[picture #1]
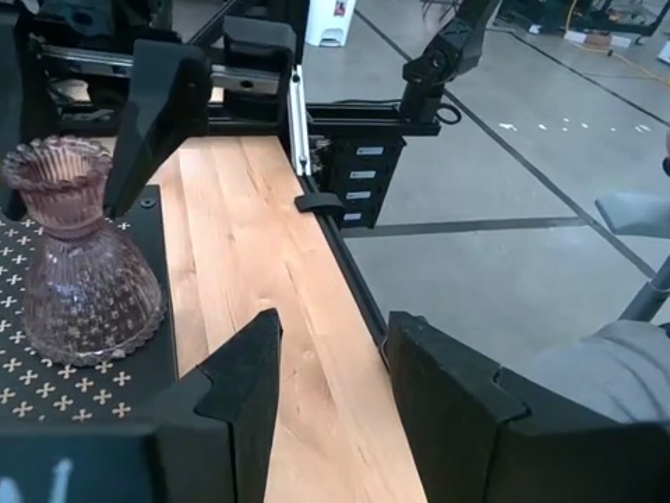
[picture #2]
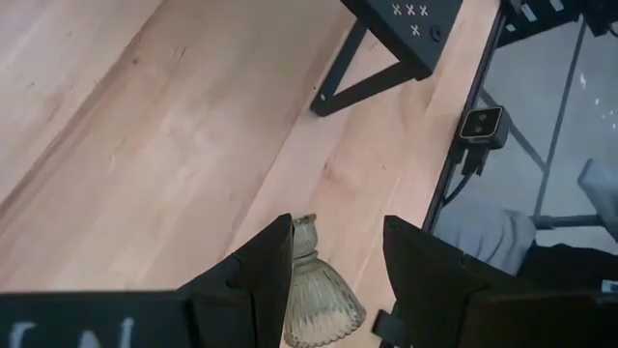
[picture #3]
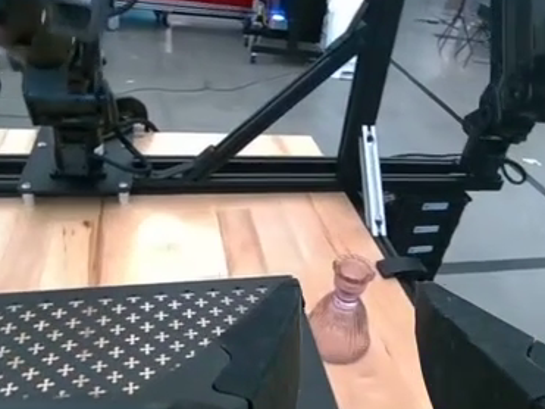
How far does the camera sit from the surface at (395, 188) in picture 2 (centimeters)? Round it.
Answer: 35cm
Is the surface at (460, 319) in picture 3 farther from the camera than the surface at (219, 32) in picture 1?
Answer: No
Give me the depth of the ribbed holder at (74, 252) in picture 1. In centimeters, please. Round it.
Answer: 18cm
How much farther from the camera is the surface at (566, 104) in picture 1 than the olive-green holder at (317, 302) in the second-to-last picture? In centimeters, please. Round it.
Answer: 324cm
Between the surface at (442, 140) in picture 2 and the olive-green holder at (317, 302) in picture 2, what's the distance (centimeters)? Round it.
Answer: 26cm
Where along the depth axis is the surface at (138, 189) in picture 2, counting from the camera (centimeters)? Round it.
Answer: 22cm
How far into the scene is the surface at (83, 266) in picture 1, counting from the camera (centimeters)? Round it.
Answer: 19cm
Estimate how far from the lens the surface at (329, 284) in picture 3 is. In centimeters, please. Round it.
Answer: 53cm
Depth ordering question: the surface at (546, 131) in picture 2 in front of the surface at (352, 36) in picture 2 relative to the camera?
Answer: No
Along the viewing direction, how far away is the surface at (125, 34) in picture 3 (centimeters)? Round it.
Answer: 393cm
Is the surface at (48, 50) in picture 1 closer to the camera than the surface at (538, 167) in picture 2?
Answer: Yes
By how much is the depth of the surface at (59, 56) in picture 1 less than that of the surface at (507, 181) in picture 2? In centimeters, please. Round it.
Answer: 170cm
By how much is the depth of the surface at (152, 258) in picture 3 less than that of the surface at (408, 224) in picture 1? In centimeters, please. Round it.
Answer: 144cm
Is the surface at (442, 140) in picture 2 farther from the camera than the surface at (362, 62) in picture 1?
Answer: No
